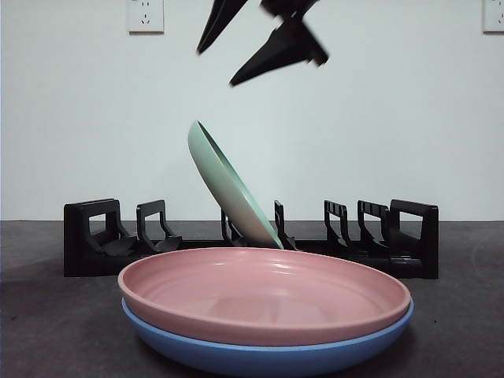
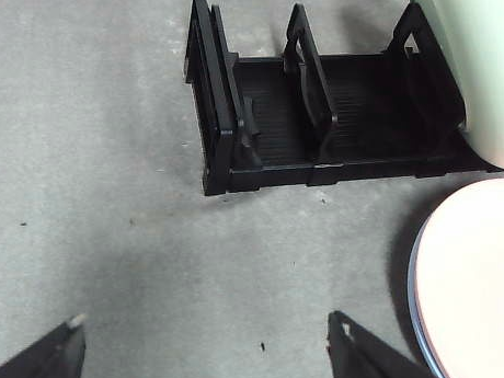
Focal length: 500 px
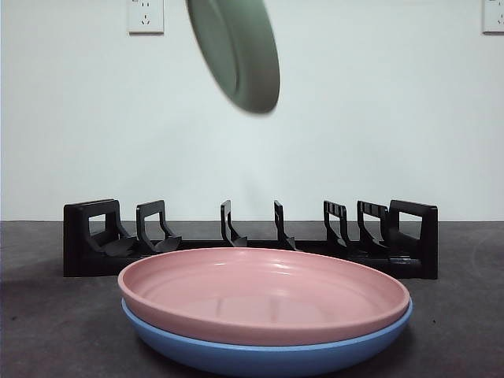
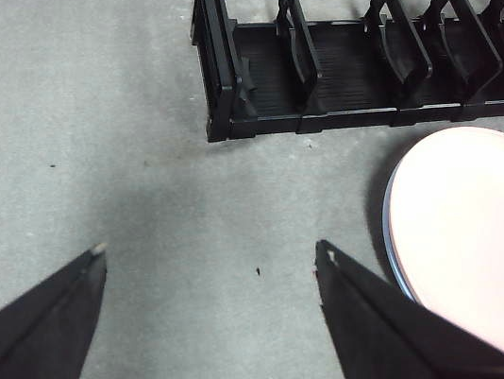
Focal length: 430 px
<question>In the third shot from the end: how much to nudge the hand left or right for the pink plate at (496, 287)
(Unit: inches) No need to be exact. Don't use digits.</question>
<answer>Right: eight inches.</answer>
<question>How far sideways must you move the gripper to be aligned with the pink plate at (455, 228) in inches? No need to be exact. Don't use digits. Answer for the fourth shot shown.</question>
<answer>Right: eight inches.</answer>
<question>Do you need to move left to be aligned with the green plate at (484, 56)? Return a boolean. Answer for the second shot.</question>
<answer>False</answer>
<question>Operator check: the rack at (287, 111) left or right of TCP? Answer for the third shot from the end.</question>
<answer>Right.</answer>
